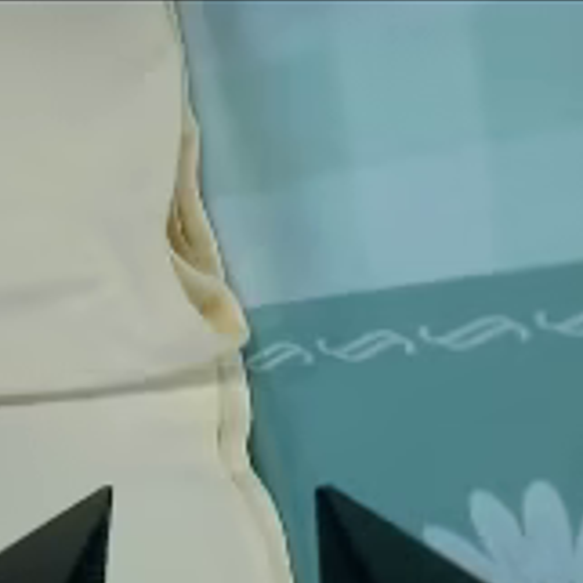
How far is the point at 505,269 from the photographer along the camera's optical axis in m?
0.267

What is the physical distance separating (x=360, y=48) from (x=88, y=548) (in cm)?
17.2

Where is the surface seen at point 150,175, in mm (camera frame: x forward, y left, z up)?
(296, 50, 41)

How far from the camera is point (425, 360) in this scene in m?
0.282

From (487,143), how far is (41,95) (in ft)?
0.514

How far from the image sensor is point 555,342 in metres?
0.268

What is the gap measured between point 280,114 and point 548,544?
169 millimetres

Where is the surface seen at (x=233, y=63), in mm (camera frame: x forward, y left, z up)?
(275, 19, 74)

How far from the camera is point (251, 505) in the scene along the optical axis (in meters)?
0.320

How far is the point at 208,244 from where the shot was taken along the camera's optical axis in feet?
0.972

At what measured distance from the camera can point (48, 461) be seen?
347mm

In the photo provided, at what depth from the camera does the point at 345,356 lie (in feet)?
0.955

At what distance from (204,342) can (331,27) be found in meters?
0.118

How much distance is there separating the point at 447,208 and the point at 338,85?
5.1 centimetres

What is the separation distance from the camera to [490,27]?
0.817 feet

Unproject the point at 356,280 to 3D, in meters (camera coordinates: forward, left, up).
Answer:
(0.283, -0.022, 0.003)

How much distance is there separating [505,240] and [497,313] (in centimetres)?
2.3

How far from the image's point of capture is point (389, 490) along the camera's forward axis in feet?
0.980
